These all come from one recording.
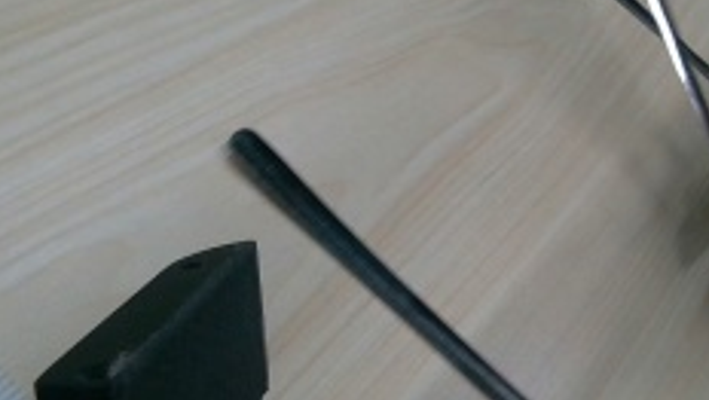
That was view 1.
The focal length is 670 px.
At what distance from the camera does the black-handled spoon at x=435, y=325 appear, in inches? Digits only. 6.6
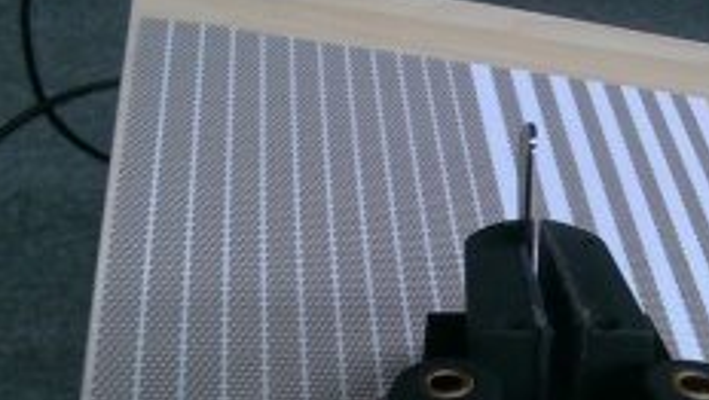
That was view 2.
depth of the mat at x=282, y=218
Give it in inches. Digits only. 10.4
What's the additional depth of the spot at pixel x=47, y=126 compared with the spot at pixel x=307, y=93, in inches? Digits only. 30.1
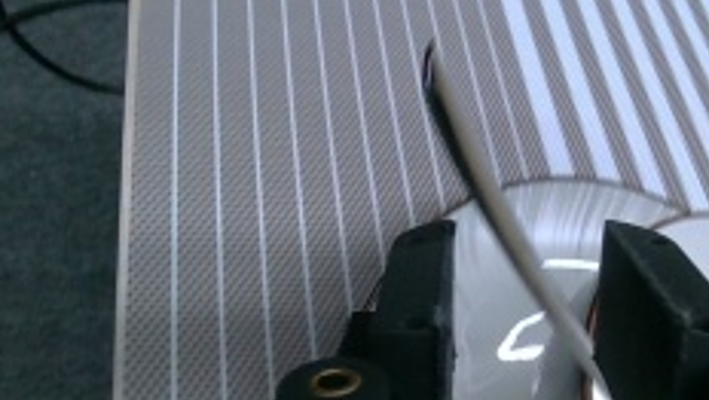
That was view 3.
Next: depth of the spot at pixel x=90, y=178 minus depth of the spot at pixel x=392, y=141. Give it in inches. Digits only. 27.6
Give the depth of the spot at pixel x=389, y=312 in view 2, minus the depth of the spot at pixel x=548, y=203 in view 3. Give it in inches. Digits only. 1.3
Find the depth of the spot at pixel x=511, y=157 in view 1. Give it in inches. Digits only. 8.1
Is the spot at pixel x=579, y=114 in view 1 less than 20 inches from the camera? Yep.
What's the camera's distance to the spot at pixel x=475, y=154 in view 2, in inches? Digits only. 11.9
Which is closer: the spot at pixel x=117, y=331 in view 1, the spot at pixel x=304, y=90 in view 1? spot at pixel x=117, y=331 in view 1
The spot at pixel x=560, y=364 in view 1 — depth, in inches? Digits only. 6.7
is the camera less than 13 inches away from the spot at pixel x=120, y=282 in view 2 Yep.
